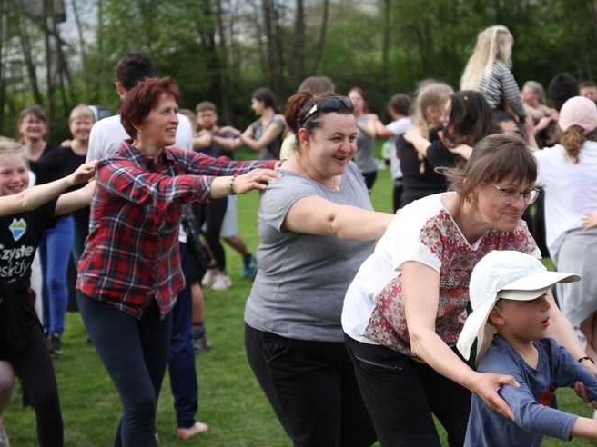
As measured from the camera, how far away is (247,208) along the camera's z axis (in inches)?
778

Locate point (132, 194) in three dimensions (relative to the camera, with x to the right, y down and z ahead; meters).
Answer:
(-0.76, -0.13, 4.08)

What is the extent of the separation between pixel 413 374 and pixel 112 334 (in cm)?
164

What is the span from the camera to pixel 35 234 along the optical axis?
4638 mm

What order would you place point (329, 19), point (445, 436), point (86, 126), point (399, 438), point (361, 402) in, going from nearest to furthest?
point (399, 438)
point (361, 402)
point (445, 436)
point (86, 126)
point (329, 19)

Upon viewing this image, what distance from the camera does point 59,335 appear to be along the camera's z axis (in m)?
8.31

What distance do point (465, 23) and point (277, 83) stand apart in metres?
8.97

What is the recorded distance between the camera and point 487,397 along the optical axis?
102 inches

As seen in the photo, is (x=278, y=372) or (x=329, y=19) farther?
(x=329, y=19)

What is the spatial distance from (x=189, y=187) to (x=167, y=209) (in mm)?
660

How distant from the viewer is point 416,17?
135 feet

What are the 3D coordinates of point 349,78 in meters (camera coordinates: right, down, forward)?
(2.32, -6.67, 41.27)

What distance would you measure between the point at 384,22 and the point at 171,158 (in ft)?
129

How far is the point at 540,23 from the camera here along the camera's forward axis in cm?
3975

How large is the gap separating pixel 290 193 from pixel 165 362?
150 centimetres

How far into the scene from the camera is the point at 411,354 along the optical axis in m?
3.37

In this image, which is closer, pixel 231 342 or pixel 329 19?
pixel 231 342

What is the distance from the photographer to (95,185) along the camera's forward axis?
14.7ft

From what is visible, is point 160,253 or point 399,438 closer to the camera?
point 399,438

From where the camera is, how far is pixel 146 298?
4.46 metres

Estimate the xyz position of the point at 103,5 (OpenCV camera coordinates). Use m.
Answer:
(-8.04, -8.97, 36.91)

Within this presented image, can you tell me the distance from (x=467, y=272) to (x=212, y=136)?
302 inches

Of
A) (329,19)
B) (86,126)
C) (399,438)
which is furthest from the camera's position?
(329,19)
